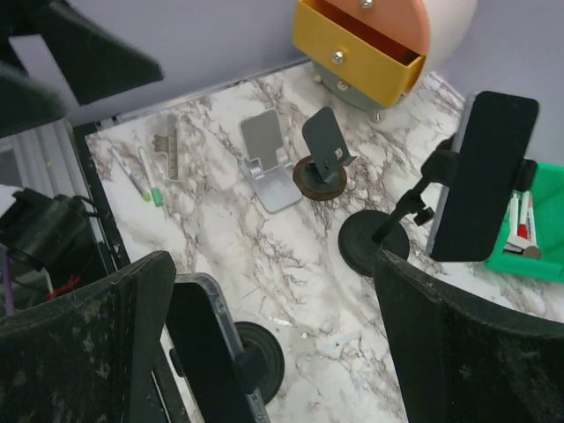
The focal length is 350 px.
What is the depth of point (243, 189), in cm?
58.3
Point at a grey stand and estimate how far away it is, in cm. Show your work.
Pixel: (265, 167)
Edge pixels: (251, 117), (279, 210)
Apparent span = √((279 - 251)² + (210 - 117)²) = 97 px
Physical span ≈ 15.4 cm
Depth = focal length · physical span / apparent span = 350 · 15.4 / 97 = 55.6 cm
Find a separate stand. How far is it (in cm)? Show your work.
Pixel: (320, 189)
Edge pixels: (316, 200), (334, 115)
Apparent span = √((334 - 316)² + (200 - 115)²) = 87 px
Physical span ≈ 14.2 cm
Depth = focal length · physical span / apparent span = 350 · 14.2 / 87 = 57.1 cm
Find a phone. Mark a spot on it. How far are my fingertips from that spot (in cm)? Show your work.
Where the fingertips would meet: pixel (271, 259), depth ≈ 14.9 cm
Phone: pixel (490, 143), depth ≈ 27.5 cm
Forward = object depth - fingertip depth = 27.5 - 14.9 = 12.6 cm
Right of the fingertips ≈ 17.1 cm
Down from the fingertips ≈ -7.6 cm
Total distance = √(forward² + right² + down²) = √(12.6² + 17.1² + (-7.6)²) = 22.6 cm
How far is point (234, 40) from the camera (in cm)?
67.7
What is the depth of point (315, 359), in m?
0.465
